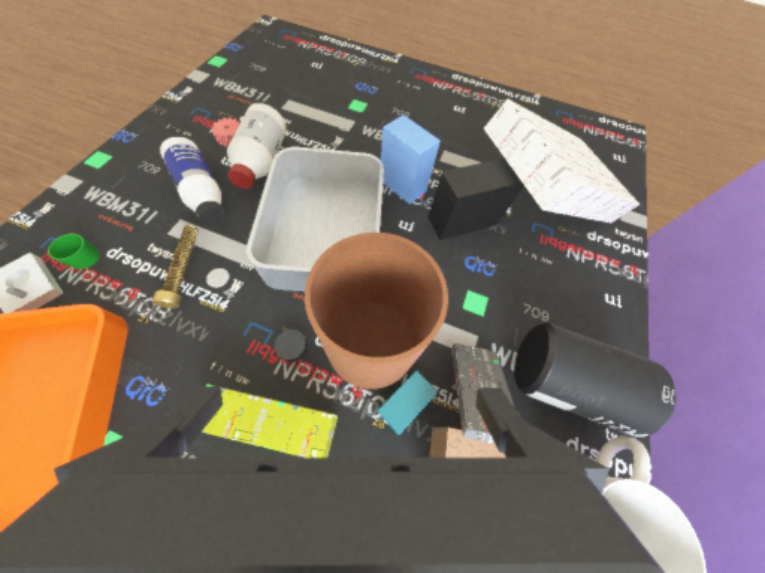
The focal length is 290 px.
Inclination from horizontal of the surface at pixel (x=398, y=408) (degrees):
0
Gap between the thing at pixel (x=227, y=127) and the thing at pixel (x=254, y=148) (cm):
1.3
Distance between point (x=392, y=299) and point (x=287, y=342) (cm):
11.9
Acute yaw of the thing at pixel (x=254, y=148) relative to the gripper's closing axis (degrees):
83
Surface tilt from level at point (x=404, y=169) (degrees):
90
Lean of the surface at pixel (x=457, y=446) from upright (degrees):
90
